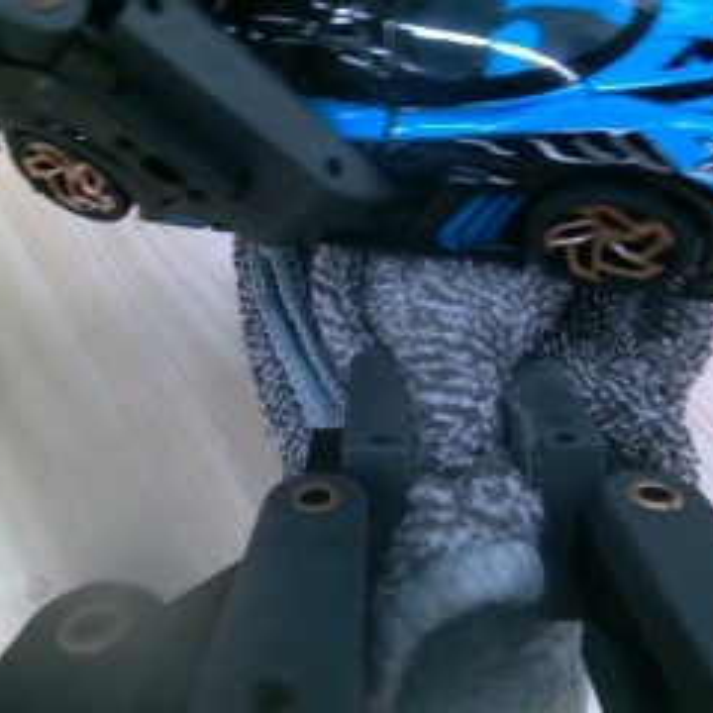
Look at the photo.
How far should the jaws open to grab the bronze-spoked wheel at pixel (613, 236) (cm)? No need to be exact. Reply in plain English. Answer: A grasp on the bronze-spoked wheel at pixel (613, 236) requires a jaw opening of about 2 cm.
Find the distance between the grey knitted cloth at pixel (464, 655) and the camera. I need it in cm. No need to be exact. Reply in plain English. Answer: The estimated depth of the grey knitted cloth at pixel (464, 655) from the camera is 8 cm.
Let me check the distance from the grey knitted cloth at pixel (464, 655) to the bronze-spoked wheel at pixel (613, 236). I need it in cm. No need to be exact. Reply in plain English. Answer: Between the grey knitted cloth at pixel (464, 655) and the bronze-spoked wheel at pixel (613, 236), the distance is 6 cm.
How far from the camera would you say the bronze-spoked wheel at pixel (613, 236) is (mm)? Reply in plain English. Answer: The bronze-spoked wheel at pixel (613, 236) sits 87 mm from the camera.
